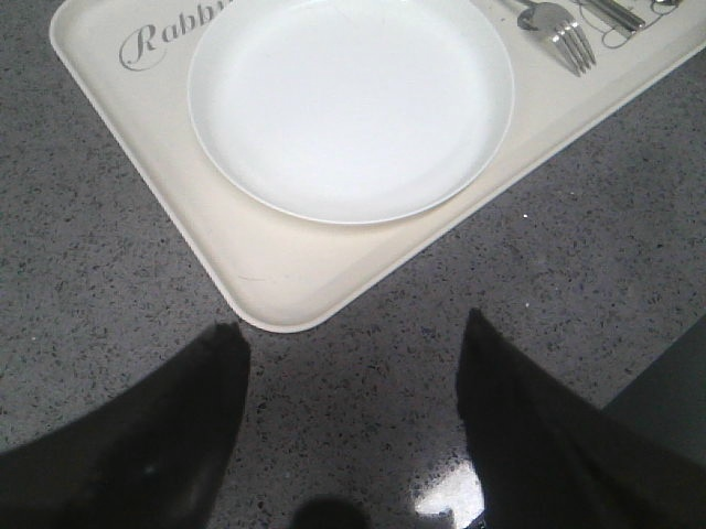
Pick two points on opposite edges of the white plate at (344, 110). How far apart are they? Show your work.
Physical span ≈ 18.0 cm
Edges: (190, 111), (511, 111)
Span in the image = 511 - 190 = 321 px
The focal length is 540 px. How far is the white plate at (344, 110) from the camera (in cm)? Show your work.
Distance = focal length · physical span / span in the image = 540 · 18.0 / 321 = 30.3 cm
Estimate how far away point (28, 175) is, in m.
0.308
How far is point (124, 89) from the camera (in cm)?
33.0
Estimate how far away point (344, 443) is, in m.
0.249
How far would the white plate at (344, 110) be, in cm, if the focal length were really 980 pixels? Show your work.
Distance = focal length · physical span / span in the image = 980 · 18.0 / 321 = 55.0 cm
